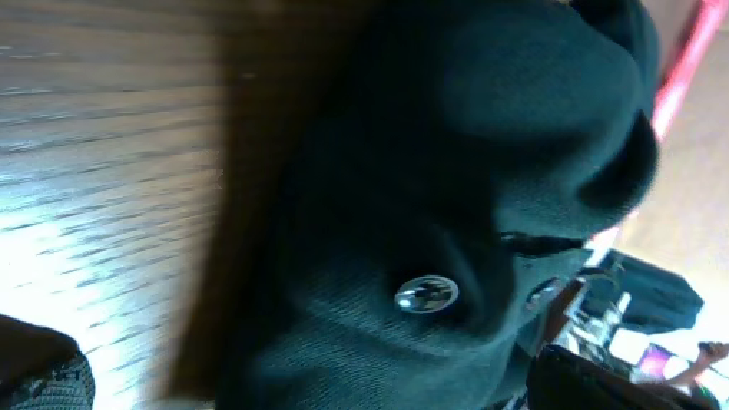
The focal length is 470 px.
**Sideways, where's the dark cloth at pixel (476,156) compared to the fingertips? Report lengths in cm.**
About 3.8cm right, I think.

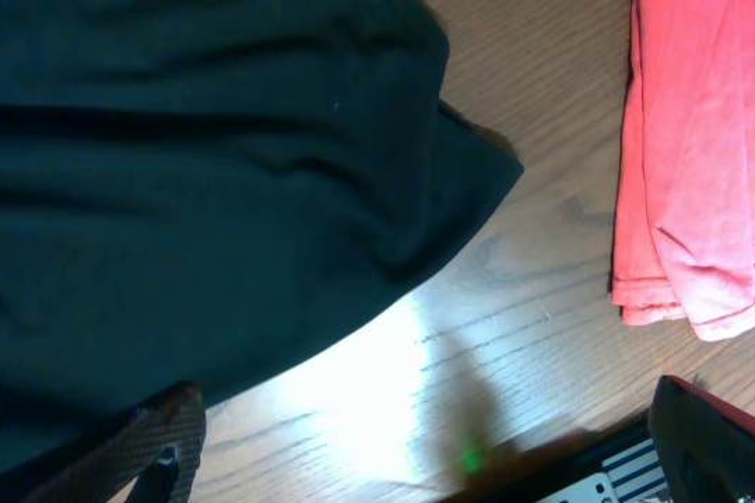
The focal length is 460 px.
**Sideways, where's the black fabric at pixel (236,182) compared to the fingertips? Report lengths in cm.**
About 11.1cm left, I think.

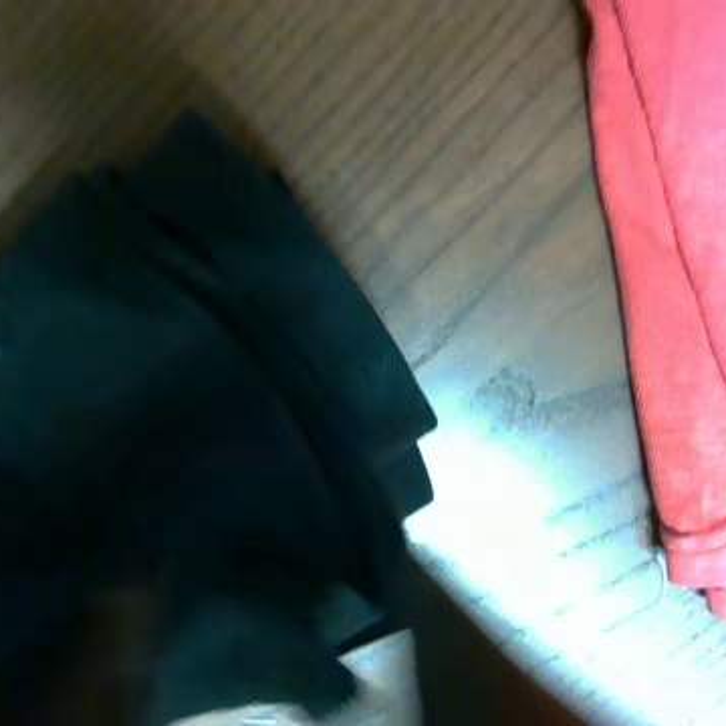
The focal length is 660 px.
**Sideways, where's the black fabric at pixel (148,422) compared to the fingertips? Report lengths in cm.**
About 3.1cm left, I think.

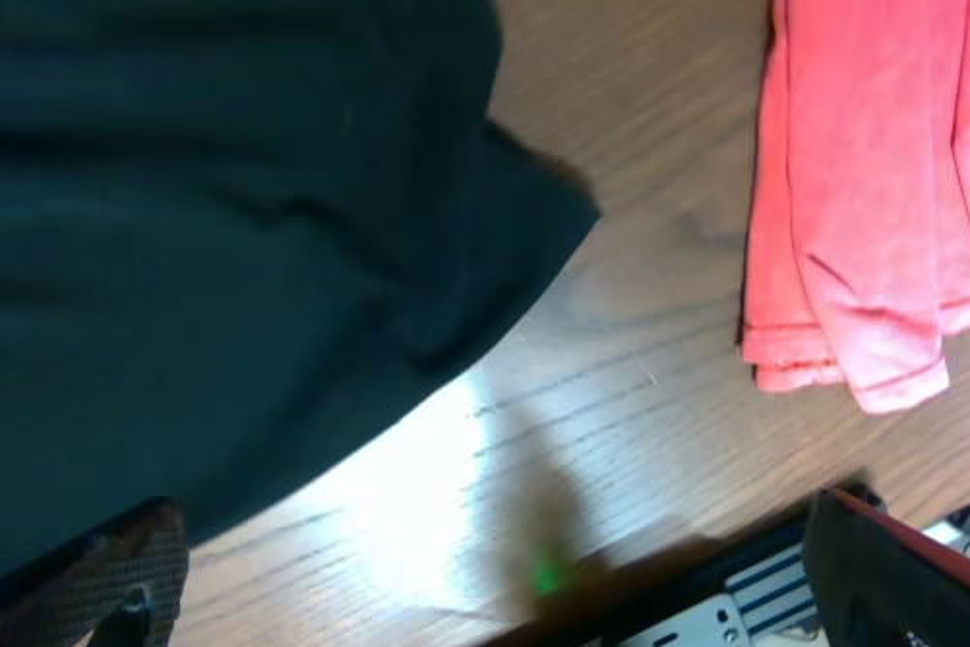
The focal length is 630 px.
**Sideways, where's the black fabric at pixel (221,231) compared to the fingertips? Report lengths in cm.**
About 11.5cm left, I think.

